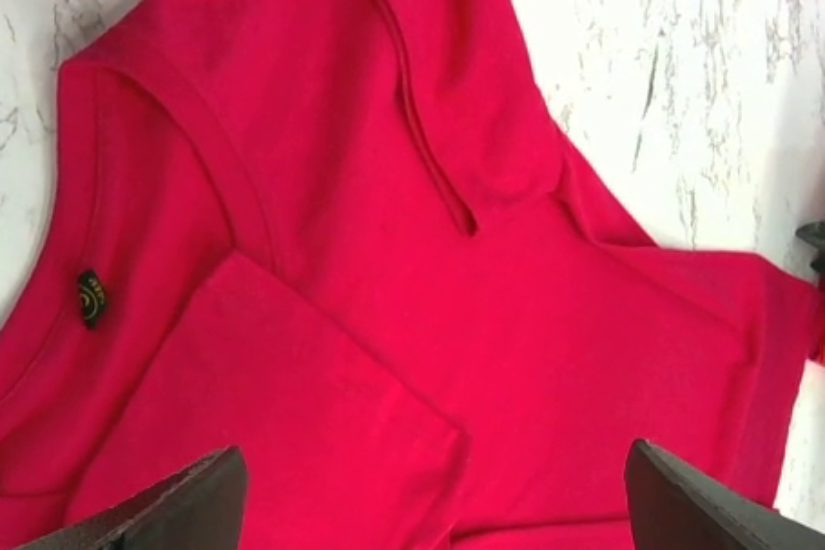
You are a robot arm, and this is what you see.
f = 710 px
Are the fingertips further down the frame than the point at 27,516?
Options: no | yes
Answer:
no
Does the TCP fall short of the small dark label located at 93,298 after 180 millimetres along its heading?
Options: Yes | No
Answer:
No
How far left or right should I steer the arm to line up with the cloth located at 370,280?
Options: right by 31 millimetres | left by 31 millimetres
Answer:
left by 31 millimetres
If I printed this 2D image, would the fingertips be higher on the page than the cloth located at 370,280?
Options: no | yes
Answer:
no
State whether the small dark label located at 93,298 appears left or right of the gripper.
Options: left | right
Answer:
left
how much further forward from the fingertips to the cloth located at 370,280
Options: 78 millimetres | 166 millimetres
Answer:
166 millimetres
